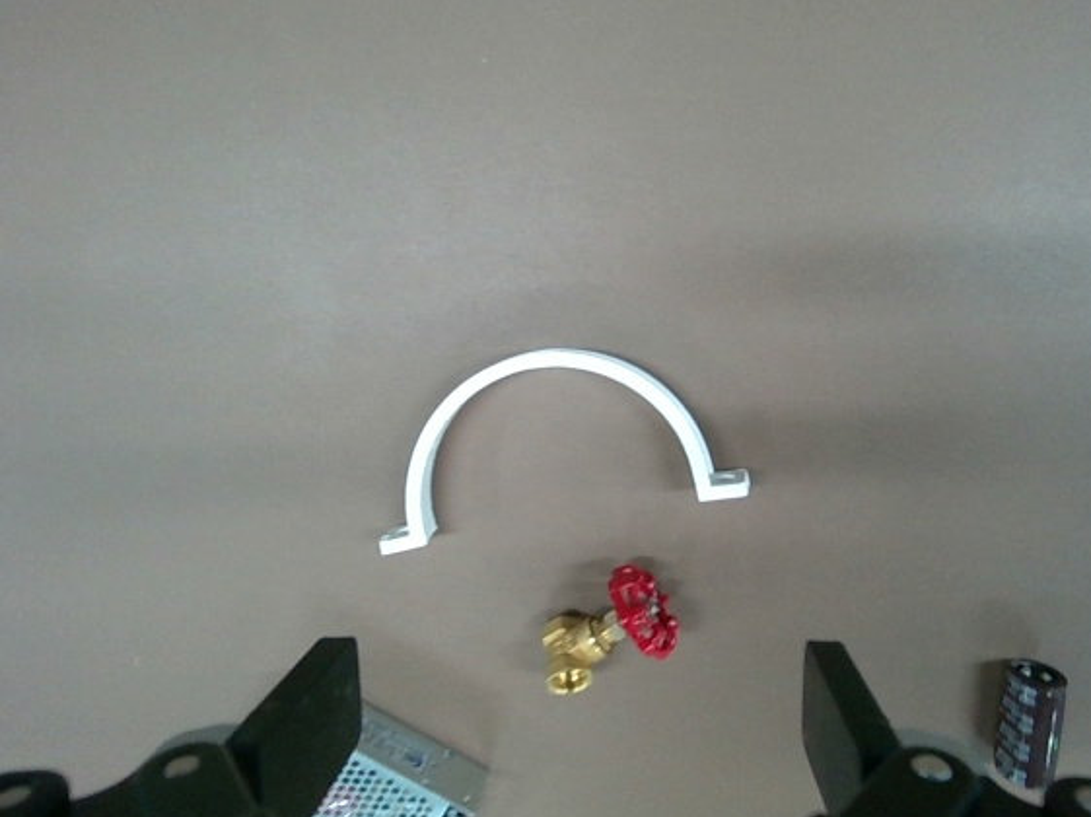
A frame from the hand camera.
From the image, estimate how long the dark brown cylindrical electrolytic capacitor really is. Give it in m.
0.066 meters.
What is the distance between the red-handled valve near (650, 623) and the dark brown cylindrical electrolytic capacitor near (1035, 689), measured point to point? Give it in m.
0.210 meters.
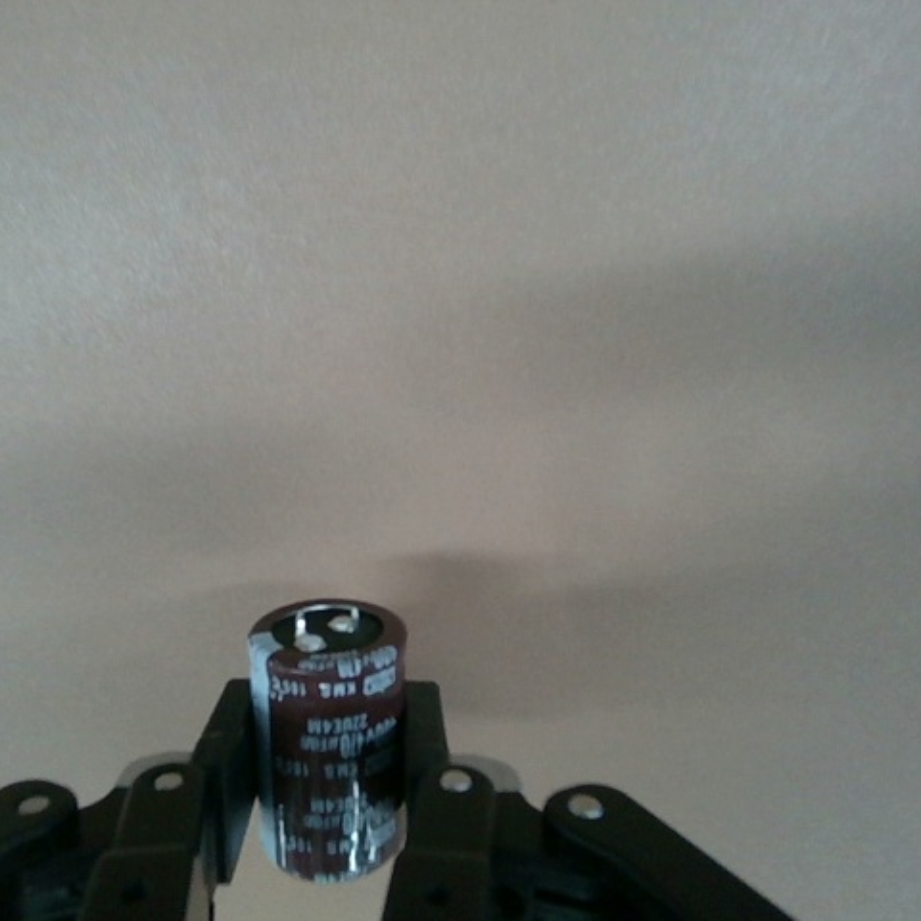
From the image, estimate how long the capacitor really is. Give it in m.
0.052 meters.
